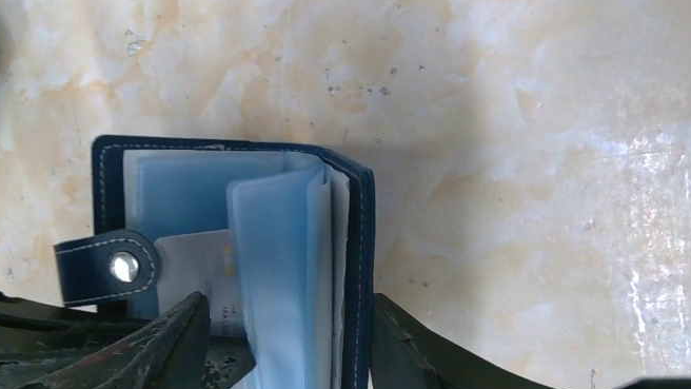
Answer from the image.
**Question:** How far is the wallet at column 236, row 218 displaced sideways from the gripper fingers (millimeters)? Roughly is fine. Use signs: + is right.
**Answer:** -16

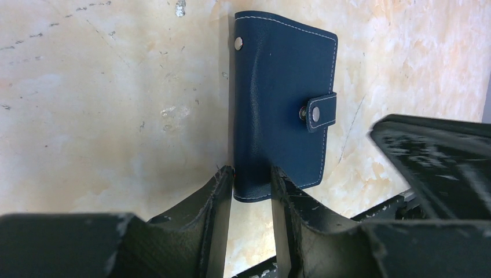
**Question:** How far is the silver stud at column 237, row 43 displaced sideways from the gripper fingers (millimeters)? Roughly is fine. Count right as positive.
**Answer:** -6

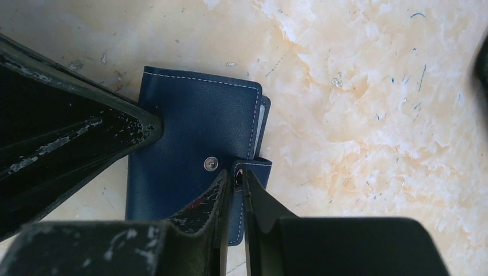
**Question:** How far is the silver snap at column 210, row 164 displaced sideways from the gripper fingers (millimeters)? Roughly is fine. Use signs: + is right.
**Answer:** -16

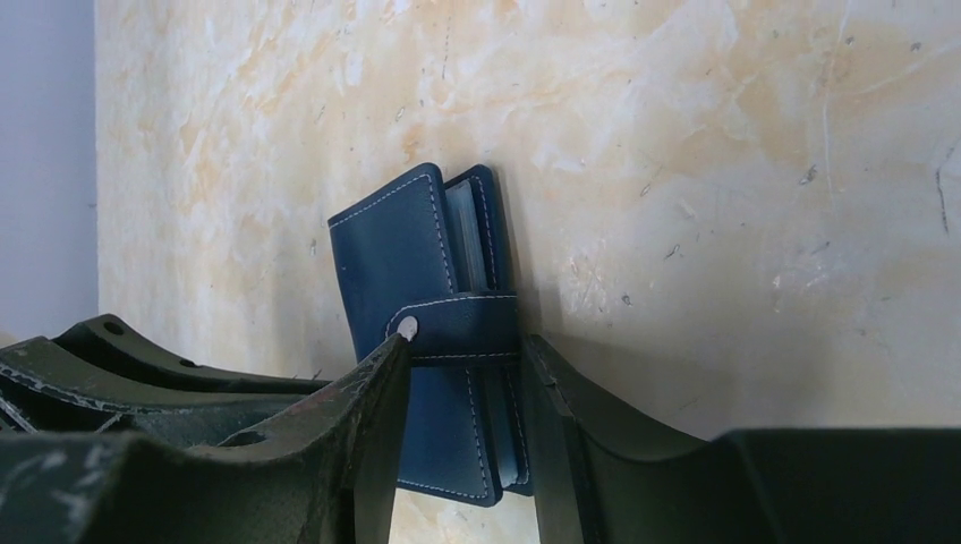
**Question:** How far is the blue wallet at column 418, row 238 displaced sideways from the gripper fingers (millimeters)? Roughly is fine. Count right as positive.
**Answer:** -16

